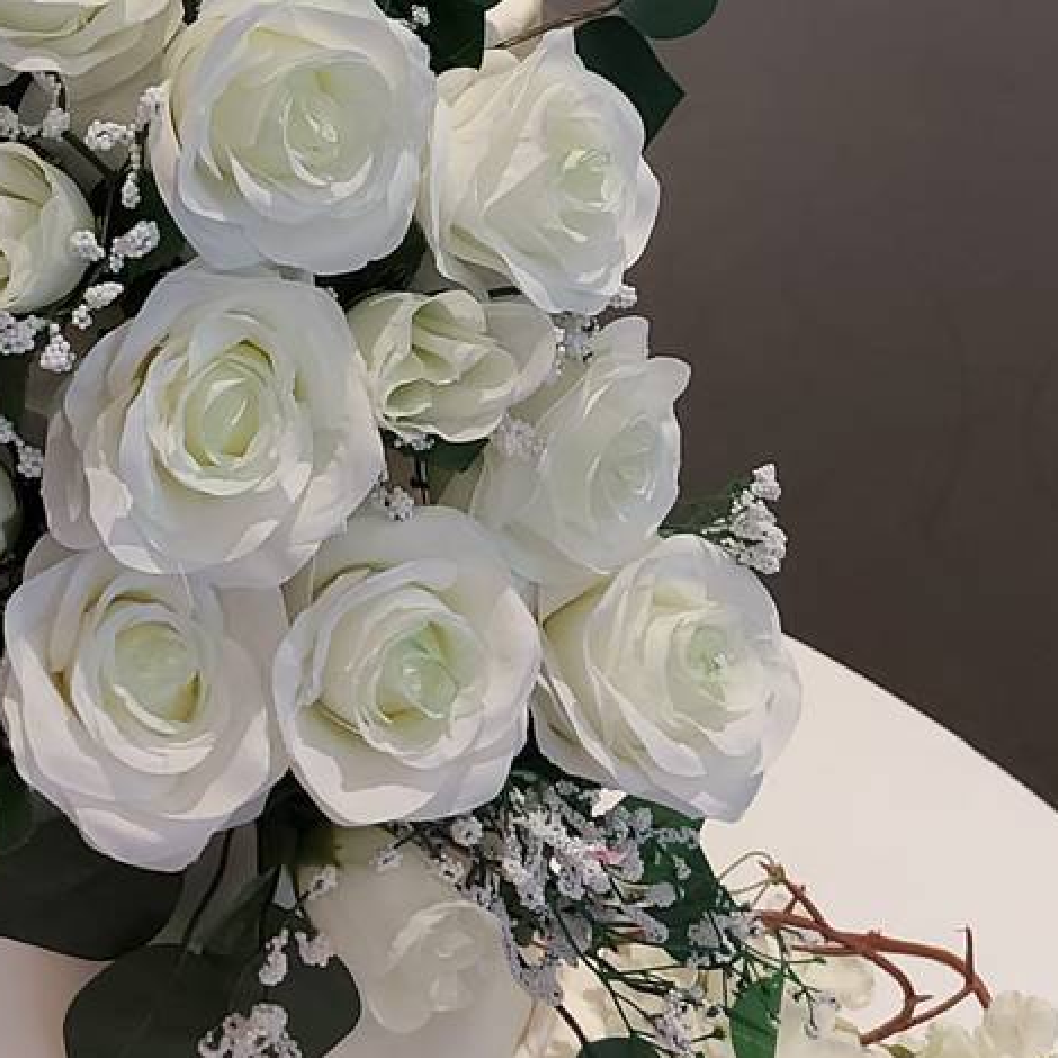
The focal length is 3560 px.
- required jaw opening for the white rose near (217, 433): 0.09 m
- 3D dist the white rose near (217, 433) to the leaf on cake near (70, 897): 0.15 m
